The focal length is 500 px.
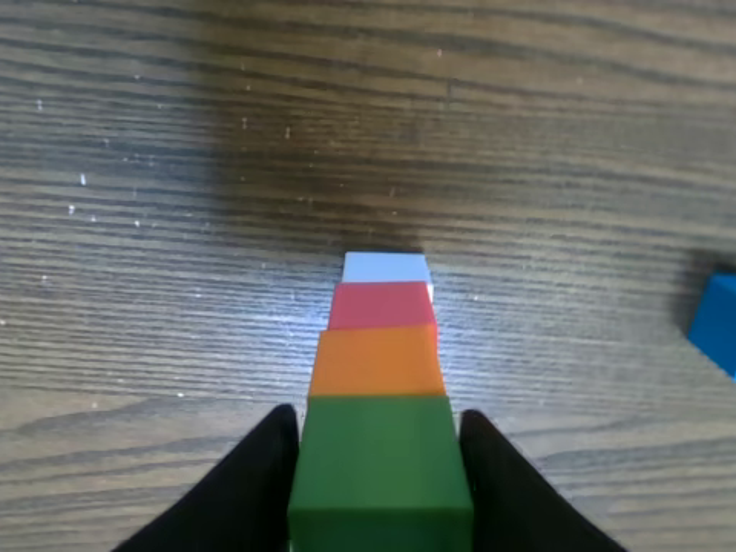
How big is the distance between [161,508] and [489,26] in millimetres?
213

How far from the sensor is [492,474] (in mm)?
69

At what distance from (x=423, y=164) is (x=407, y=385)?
0.269 ft

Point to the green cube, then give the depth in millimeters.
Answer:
(379, 459), 77 millimeters

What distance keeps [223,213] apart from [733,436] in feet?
0.68

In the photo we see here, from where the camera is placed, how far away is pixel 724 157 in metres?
0.15

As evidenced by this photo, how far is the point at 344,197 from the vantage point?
0.16 metres

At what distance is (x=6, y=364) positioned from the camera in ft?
0.59

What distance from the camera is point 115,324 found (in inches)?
6.83

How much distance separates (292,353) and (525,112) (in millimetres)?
109

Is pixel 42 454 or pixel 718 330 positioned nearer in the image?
pixel 718 330

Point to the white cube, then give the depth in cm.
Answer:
(387, 269), 14.9 cm

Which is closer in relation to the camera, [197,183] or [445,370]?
[197,183]

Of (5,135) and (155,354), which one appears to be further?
(155,354)

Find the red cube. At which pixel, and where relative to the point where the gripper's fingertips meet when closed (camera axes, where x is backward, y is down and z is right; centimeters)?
(382, 307), offset (-2.4, -2.4, 0.2)

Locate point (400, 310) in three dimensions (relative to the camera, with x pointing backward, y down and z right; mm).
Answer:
(-121, 8, 8)

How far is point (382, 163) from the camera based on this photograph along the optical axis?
6.05 inches

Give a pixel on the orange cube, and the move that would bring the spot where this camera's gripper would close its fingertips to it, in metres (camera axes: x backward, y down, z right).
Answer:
(379, 364), offset (-0.001, -0.014, 0.001)

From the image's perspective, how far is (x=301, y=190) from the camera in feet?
0.51

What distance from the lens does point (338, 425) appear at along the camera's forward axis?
0.275ft

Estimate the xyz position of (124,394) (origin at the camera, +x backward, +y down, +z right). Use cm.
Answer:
(-18.4, 4.4, -8.9)
